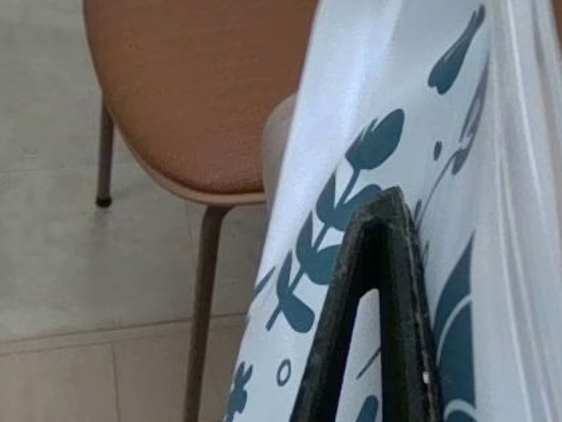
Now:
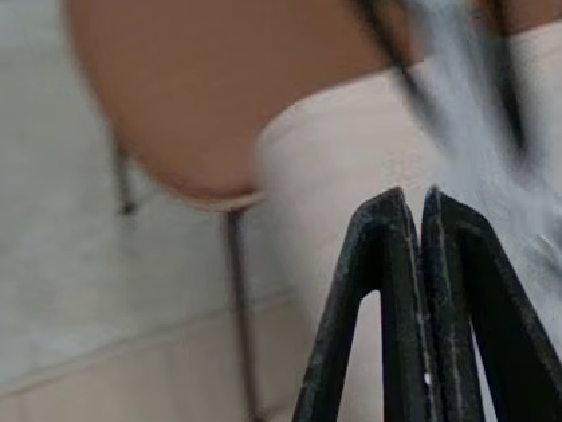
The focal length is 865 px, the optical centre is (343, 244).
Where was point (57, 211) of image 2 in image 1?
[30, 189]
